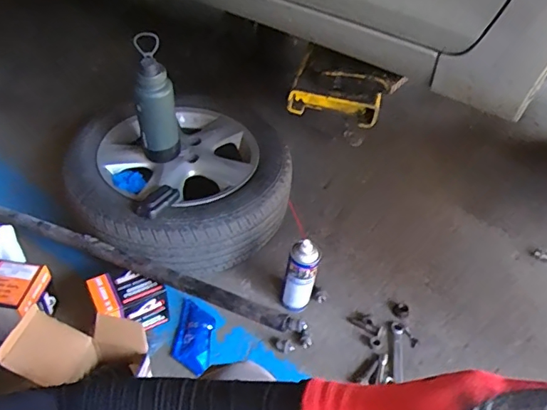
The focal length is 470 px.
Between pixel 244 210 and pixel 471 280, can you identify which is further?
pixel 471 280

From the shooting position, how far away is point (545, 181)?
1.369 meters

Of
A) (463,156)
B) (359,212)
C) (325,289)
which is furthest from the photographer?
(463,156)

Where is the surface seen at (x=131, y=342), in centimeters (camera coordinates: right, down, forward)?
(-24.1, 23.3, 78.3)

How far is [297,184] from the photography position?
1447mm

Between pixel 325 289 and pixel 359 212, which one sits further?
pixel 359 212

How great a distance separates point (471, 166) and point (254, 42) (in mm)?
787

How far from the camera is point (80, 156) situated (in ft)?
3.928

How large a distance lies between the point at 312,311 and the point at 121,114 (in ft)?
2.399

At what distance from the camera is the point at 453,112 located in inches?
78.38

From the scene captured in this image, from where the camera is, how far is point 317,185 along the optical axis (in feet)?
4.779

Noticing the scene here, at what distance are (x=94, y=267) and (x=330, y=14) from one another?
77.0 centimetres

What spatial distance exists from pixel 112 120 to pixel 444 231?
37.91 inches

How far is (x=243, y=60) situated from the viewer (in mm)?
1588

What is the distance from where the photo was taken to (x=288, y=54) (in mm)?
1565

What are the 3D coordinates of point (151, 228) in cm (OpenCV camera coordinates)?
(-26.6, 5.2, 100.2)

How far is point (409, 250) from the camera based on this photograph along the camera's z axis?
1.263 meters

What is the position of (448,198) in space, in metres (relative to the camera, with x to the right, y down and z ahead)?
(0.504, -0.018, 1.386)

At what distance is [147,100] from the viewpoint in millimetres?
1040

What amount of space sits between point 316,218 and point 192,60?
69.6 centimetres

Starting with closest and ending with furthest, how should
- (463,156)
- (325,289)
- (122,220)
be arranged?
(122,220)
(325,289)
(463,156)

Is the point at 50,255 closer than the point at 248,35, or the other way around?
the point at 50,255

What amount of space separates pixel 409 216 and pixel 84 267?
2.878 ft
